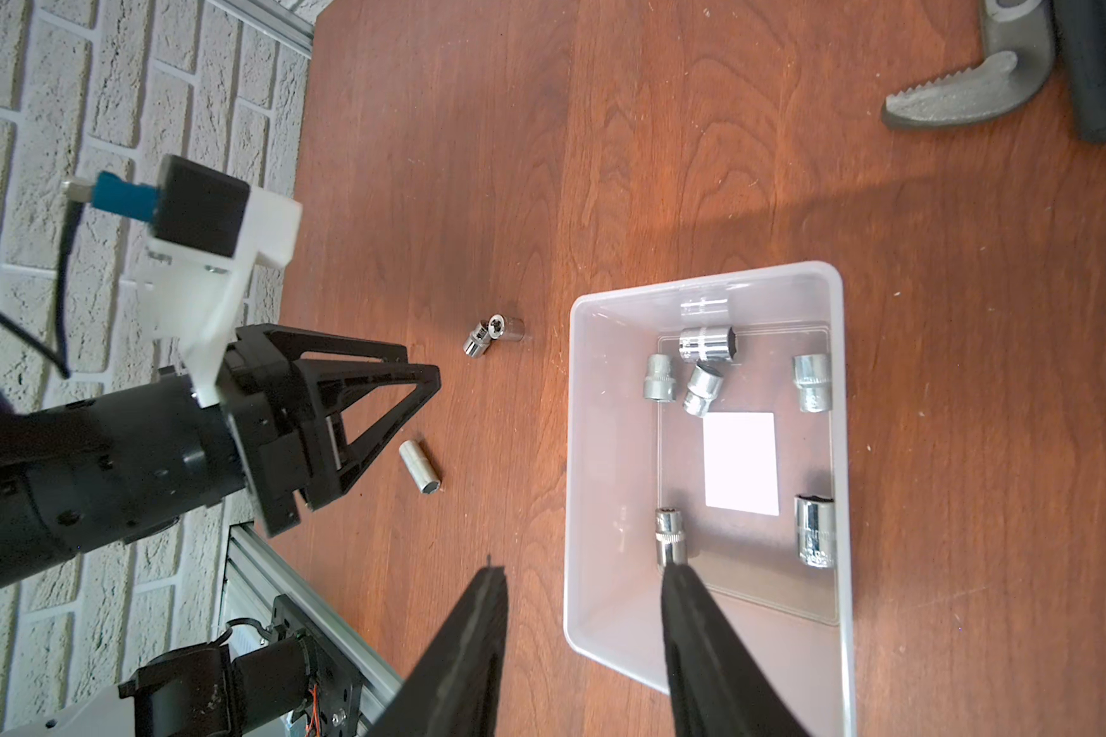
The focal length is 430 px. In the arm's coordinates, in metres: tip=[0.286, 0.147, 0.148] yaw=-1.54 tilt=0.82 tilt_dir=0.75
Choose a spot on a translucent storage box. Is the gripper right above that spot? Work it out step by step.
Translucent storage box: pixel (634, 440)
Where the gripper would land: (755, 493)
Gap right in the image ≈ -0.056 m
Gap up in the image ≈ 0.022 m
Image right, in the arm's axes = (cos(yaw), sin(yaw)) = (cos(-1.54), sin(-1.54)) = (0.031, -1.000)
Image up, in the arm's axes = (-sin(yaw), cos(yaw)) = (1.000, 0.031)
Move = gap right × image right + gap up × image up = -0.056 × (0.031, -1.000) + 0.022 × (1.000, 0.031) = (0.020, 0.057) m
Goal = tip + move = (0.286, 0.147) + (0.020, 0.057) = (0.306, 0.204) m
Distance to move = √(0.020² + 0.057²) = 0.060 m
Lined up (within 0.02 m)? 0.060 ≥ 0.02, so no
